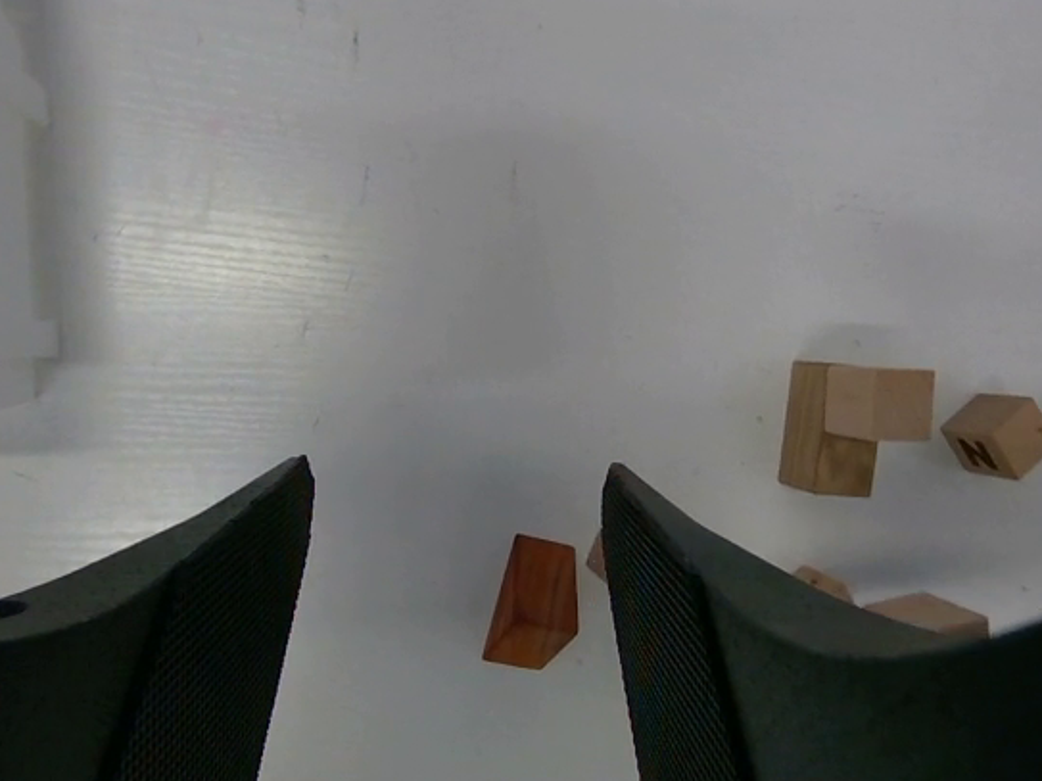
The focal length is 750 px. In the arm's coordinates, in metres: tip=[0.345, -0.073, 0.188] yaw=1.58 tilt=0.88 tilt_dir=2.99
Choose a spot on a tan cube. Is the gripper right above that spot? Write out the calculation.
Tan cube: pixel (998, 436)
Going straight down, the gripper lands at: (390, 417)
Error right in the image ≈ 0.284 m
Error up in the image ≈ -0.008 m
Image right, in the arm's axes = (cos(yaw), sin(yaw)) = (cos(1.58), sin(1.58)) = (-0.009, 1.000)
Image up, in the arm's axes = (-sin(yaw), cos(yaw)) = (-1.000, -0.009)
Move = error right × image right + error up × image up = 0.284 × (-0.009, 1.000) + (-0.008) × (-1.000, -0.009) = (0.005, 0.284) m
New position = tip + move = (0.345, -0.073) + (0.005, 0.284) = (0.350, 0.211) m
Distance to move = √(0.005² + 0.284²) = 0.284 m
Lined up (within 0.02 m)? 0.284 ≥ 0.02, so no
